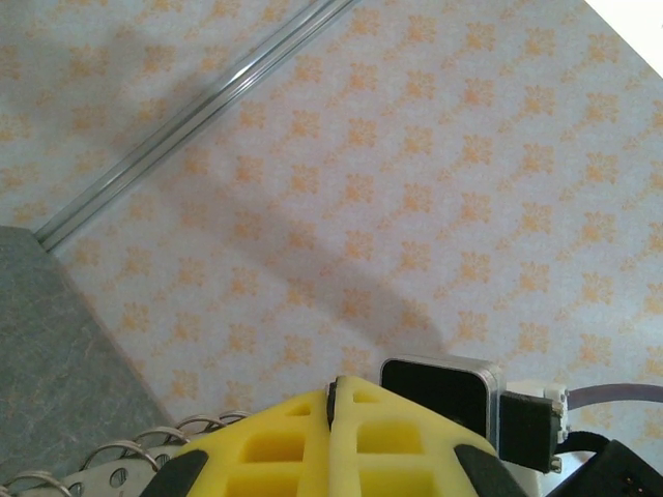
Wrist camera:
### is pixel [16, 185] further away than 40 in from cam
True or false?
False.

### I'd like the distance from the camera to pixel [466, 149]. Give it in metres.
Looks like 0.656 m.

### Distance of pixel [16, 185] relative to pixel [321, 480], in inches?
Straight line: 26.7 in.

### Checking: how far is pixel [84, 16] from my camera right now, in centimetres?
It's 42.9 cm away.

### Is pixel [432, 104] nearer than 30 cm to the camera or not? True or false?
False.

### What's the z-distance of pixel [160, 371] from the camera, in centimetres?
68.3 cm from the camera.

